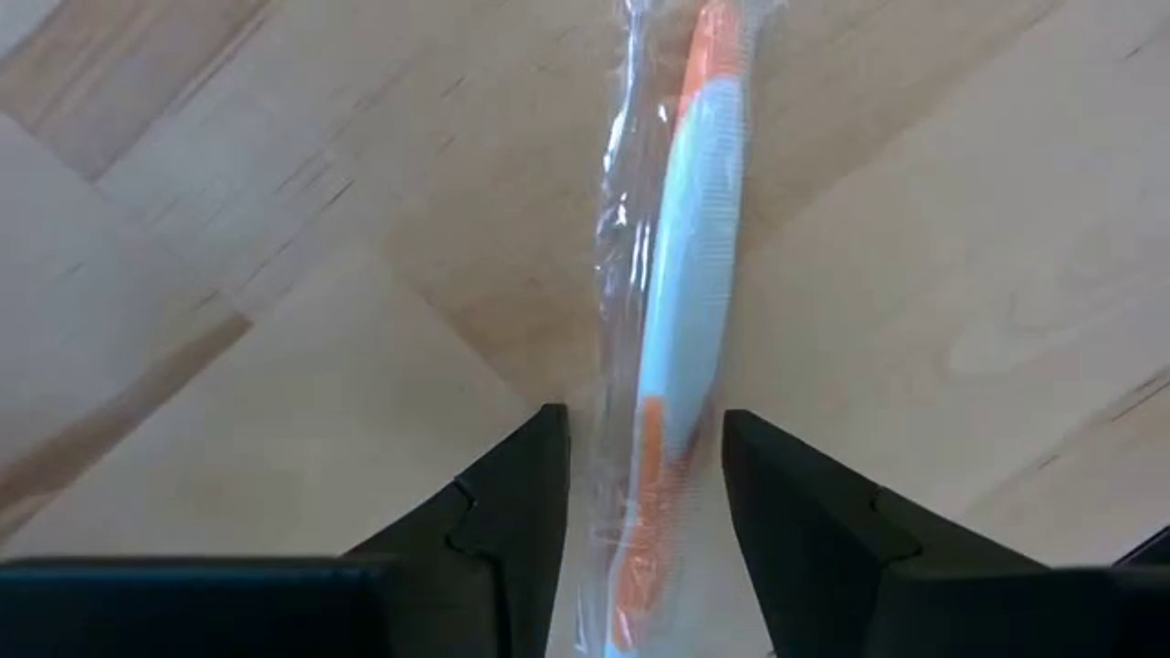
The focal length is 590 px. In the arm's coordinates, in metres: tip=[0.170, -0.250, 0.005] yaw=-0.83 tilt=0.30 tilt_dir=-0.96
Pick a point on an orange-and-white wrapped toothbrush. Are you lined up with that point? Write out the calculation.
Orange-and-white wrapped toothbrush: pixel (686, 313)
Spot straight below the gripper: (643, 437)
Offset right in the image ≈ 0.006 m
Offset up in the image ≈ 0.024 m
Image right, in the arm's axes = (cos(yaw), sin(yaw)) = (cos(-0.83), sin(-0.83)) = (0.675, -0.738)
Image up, in the arm's axes = (-sin(yaw), cos(yaw)) = (0.738, 0.675)
Move = offset right * image right + offset up * image up = 0.006 * (0.675, -0.738) + 0.024 * (0.738, 0.675) = (0.022, 0.012) m
Target = tip + move = (0.170, -0.250) + (0.022, 0.012) = (0.192, -0.238) m
Length of the move = sqrt(0.022^2 + 0.012^2) = 0.025 m
Lined up (within 0.02 m)? 0.025 >= 0.02, so no
